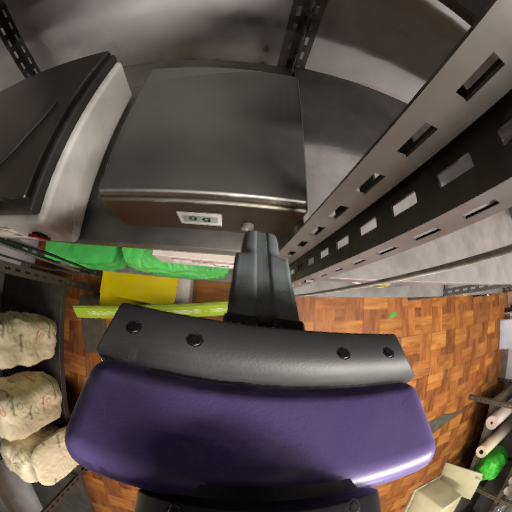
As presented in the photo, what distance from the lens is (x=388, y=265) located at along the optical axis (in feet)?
1.291

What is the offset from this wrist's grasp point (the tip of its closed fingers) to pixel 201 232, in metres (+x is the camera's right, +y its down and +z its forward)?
(-0.082, -0.032, 0.190)

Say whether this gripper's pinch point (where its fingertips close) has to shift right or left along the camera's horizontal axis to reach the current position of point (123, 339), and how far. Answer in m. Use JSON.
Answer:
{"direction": "left", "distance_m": 0.036}

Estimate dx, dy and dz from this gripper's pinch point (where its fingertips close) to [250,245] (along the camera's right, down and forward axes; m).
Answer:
(-0.004, -0.002, -0.026)

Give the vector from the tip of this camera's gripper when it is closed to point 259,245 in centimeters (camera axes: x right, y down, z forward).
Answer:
(0.1, -0.2, -2.3)

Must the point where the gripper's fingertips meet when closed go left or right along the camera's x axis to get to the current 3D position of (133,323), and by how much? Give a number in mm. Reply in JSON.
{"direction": "left", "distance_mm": 35}

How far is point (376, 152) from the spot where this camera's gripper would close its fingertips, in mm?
95

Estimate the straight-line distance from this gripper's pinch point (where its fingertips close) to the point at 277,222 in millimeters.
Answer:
143

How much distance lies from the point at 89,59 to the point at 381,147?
479mm

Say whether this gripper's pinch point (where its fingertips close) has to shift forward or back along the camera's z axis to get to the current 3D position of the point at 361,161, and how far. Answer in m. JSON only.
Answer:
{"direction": "back", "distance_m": 0.039}

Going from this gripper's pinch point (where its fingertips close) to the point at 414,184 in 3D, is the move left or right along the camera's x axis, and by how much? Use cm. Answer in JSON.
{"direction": "right", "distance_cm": 10.4}

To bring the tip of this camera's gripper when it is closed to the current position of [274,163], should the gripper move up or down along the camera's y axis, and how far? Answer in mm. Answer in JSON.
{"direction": "up", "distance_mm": 101}

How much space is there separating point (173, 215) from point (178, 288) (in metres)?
0.758

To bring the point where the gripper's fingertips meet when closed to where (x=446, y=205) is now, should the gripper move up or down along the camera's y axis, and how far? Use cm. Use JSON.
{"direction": "up", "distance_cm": 2.5}

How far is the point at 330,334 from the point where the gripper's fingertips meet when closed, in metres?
0.092

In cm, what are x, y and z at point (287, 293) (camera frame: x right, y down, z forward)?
(1.3, 1.6, 9.8)

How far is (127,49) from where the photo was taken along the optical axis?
0.444 meters

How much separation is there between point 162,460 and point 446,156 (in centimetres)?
17.1

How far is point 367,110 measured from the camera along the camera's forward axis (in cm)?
49.0

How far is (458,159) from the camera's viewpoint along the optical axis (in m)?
0.086
